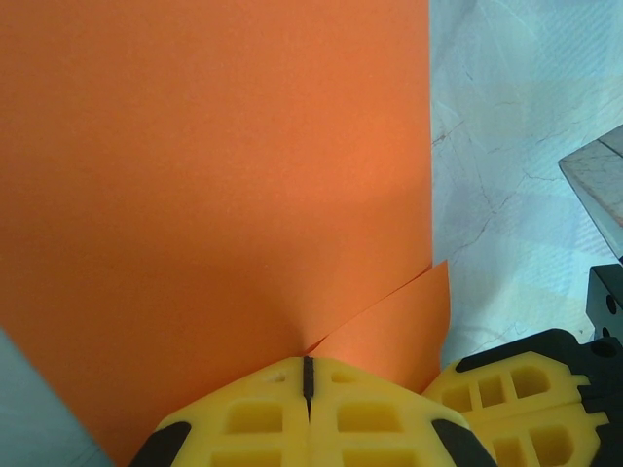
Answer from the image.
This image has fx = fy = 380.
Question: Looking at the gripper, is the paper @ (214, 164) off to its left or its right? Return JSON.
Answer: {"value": "left"}

